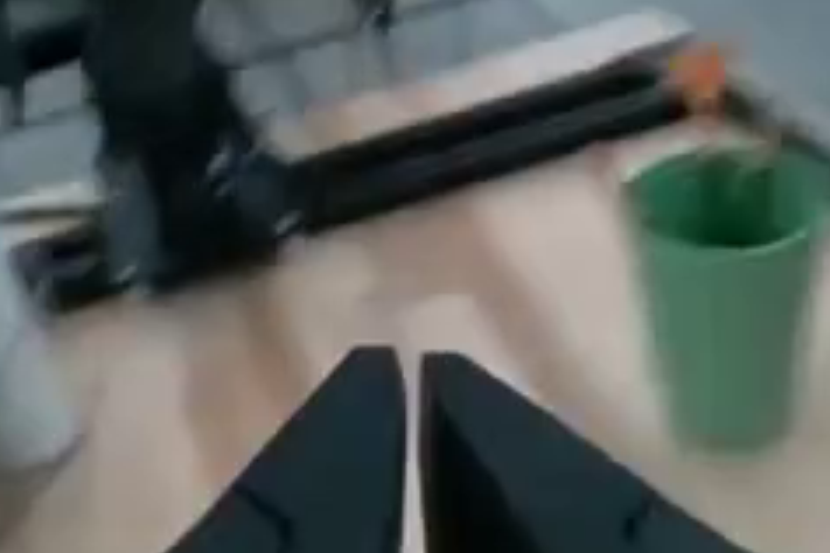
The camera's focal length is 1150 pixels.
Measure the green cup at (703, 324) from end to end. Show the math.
Physical size ≈ 14.6 cm
Edges: (681, 442), (740, 140)
Apparent size = √((740 - 681)² + (442 - 140)²) = 308 px
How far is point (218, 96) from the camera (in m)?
0.71
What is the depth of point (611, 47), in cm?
89.0
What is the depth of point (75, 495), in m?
0.60
